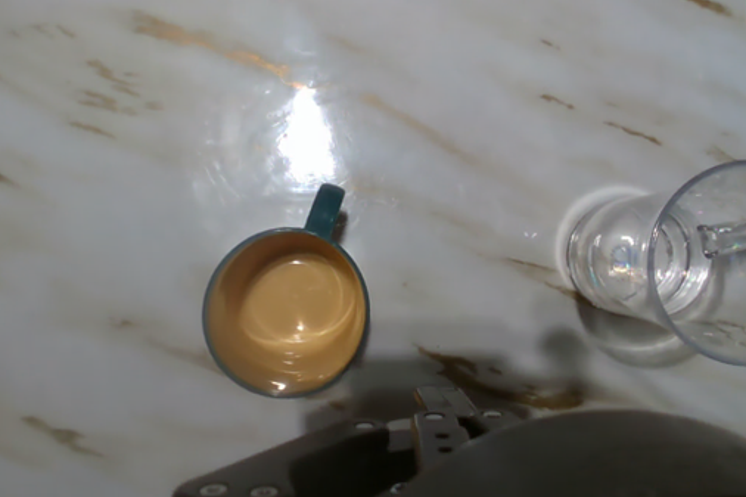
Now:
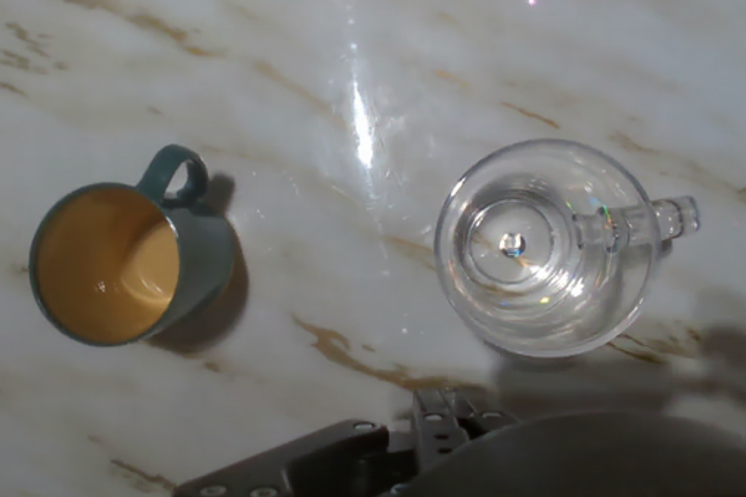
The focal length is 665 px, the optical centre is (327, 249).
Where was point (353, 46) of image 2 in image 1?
[458, 74]
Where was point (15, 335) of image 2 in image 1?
[117, 393]
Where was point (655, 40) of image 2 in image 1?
[739, 59]
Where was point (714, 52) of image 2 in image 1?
out of view
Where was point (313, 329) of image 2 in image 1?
[439, 357]
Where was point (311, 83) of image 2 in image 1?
[419, 111]
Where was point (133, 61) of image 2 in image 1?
[231, 97]
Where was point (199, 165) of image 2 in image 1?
[336, 201]
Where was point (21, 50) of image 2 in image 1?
[106, 90]
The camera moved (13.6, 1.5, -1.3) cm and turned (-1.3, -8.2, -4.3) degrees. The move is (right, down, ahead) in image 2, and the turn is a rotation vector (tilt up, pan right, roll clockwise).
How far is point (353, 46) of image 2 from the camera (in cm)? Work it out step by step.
Match in image 1: (458, 74)
Lens distortion: small
Without the rotation = (458, 74) rotated by (1.3, 8.2, 4.3) degrees = (576, 65)
Disparity in x = 576 − 353 = 223 px
Pixels from centre = 576 − 327 = 249 px
Depth = (focal length × move right − pixels from centre × move ahead) ÷ disparity = (665 × 13.6 − 249 × (-1.3)) ÷ 223 = (9044 − (-323.7)) ÷ 223 = 9367.7 ÷ 223 = 42.0 cm
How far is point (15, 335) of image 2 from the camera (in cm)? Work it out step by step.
Match in image 1: (117, 393)
Lens distortion: small
Without the rotation = (117, 393) rotated by (1.3, 8.2, 4.3) degrees = (209, 361)
Disparity in x = 209 − 15 = 194 px
Pixels from centre = 209 − 327 = -118 px
Depth = (focal length × move right − pixels from centre × move ahead) ÷ disparity = (665 × 13.6 − (-118) × (-1.3)) ÷ 194 = (9044 − 153.4) ÷ 194 = 8890.6 ÷ 194 = 45.8 cm
